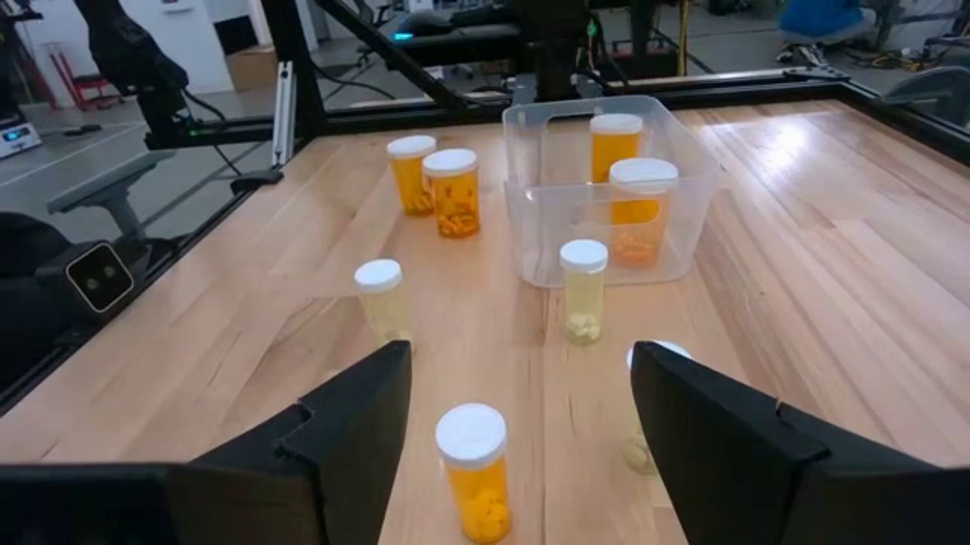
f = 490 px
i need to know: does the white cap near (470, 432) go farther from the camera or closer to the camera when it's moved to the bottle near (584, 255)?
Farther.
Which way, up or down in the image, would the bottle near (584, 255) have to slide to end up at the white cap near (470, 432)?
Down.
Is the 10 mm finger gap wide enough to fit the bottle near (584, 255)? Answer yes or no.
No.
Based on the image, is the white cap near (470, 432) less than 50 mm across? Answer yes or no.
Yes.
